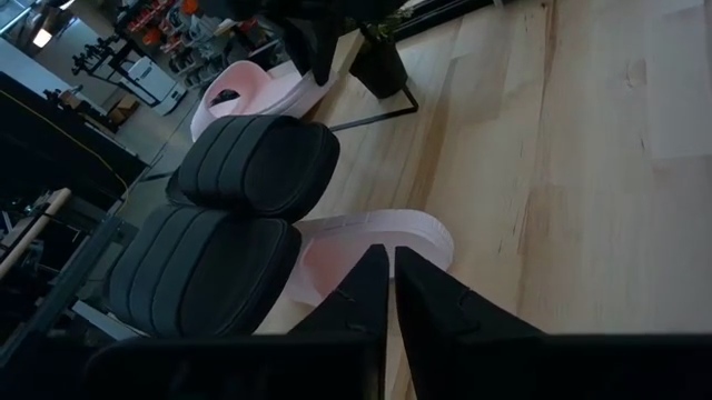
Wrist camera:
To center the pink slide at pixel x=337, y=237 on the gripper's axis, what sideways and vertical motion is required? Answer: 1.2 inches left and 3.7 inches down
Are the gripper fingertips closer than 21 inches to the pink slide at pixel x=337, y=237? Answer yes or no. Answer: Yes
